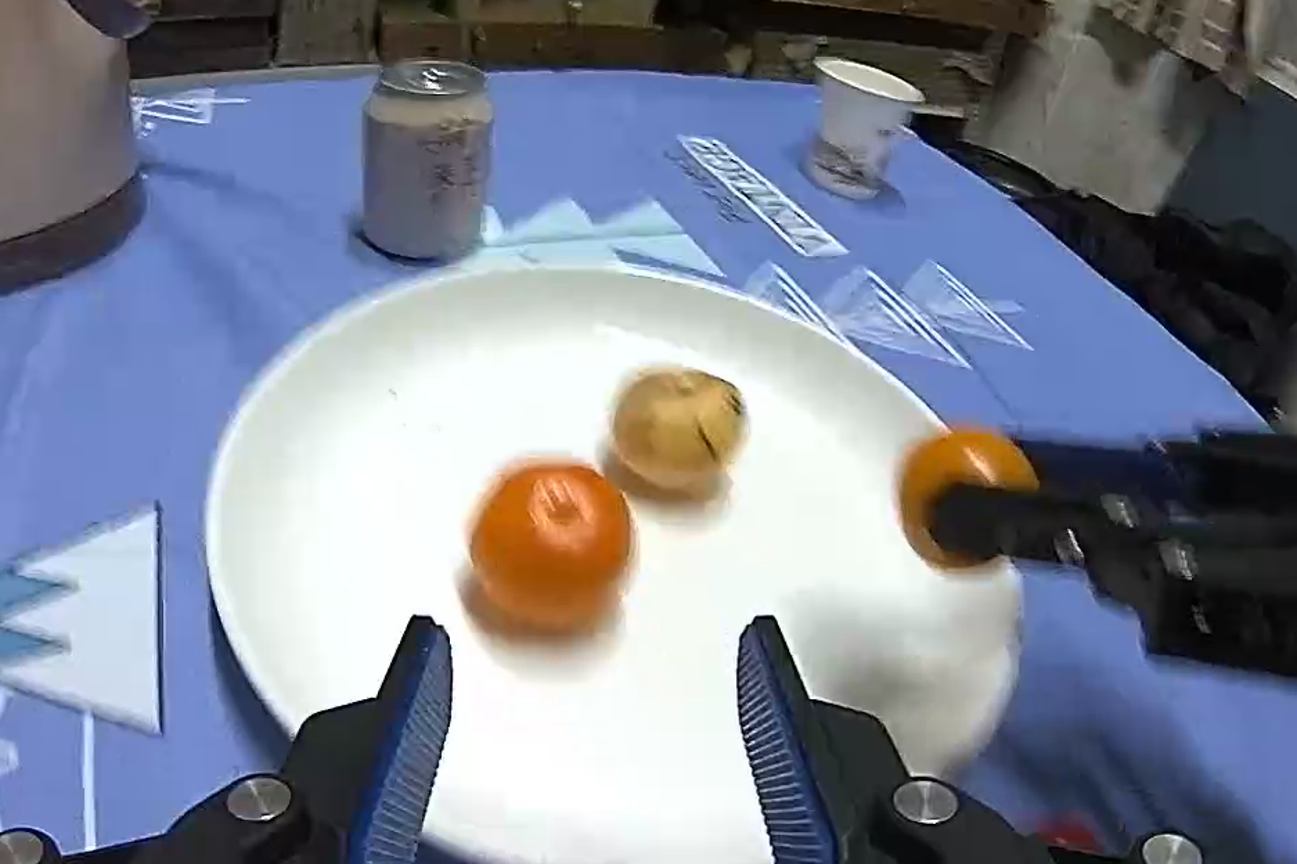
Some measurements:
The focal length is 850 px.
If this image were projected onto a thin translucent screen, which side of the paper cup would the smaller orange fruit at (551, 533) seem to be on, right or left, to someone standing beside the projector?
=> Left
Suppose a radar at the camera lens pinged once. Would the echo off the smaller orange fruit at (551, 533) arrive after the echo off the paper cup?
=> No
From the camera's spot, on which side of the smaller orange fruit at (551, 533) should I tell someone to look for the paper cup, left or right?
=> Right
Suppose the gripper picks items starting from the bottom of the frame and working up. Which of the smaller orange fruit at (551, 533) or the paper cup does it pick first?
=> The smaller orange fruit
